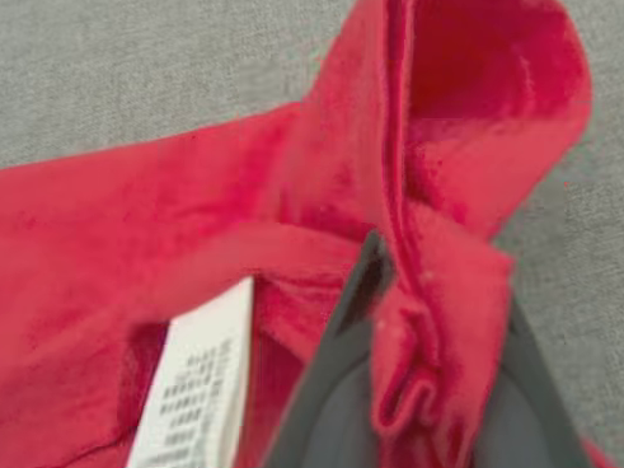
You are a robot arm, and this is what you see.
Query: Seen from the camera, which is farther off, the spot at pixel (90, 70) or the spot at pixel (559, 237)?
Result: The spot at pixel (90, 70)
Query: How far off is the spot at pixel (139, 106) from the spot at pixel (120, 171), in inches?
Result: 1.3 inches
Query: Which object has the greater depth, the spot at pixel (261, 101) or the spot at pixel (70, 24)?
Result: The spot at pixel (70, 24)
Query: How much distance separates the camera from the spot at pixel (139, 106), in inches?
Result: 8.4 inches
